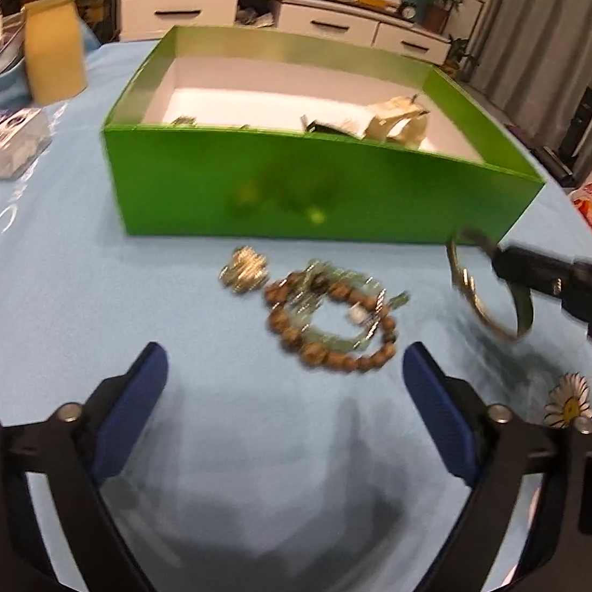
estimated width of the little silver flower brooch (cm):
2
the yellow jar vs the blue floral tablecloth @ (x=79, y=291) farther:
yellow jar
